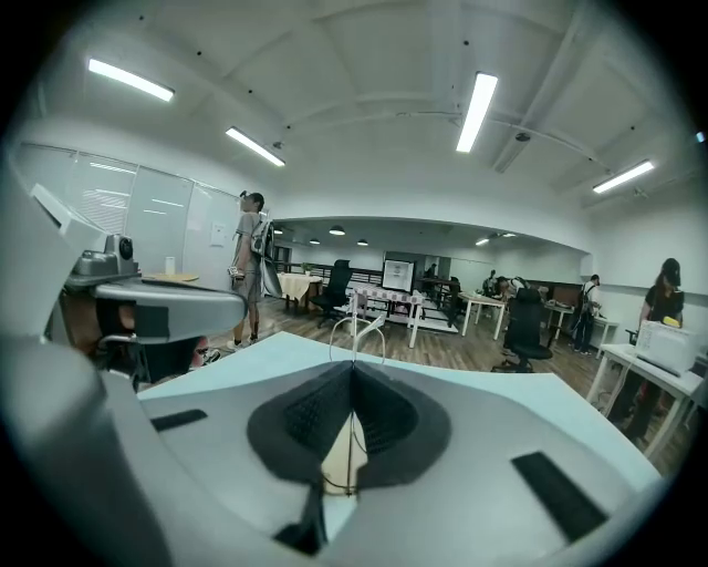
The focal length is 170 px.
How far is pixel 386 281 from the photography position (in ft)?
8.438

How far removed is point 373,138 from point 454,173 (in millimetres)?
1725

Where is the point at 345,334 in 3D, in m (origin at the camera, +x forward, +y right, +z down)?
(2.419, -0.111, 0.794)

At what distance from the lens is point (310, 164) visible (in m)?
3.609

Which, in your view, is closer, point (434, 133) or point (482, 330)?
point (434, 133)

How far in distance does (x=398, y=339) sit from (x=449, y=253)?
3656 millimetres

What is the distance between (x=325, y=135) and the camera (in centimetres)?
267.5

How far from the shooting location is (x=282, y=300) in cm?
403.3

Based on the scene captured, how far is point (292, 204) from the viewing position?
153.36 inches

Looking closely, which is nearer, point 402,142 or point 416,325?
point 416,325

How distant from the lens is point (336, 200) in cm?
351.2

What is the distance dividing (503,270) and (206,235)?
24.726 feet

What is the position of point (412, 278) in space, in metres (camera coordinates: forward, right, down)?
(2.042, 0.745, -0.040)

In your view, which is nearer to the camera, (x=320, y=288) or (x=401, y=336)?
(x=401, y=336)

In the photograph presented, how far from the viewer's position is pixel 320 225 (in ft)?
17.563

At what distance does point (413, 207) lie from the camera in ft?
9.888

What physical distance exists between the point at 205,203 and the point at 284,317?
267.7cm
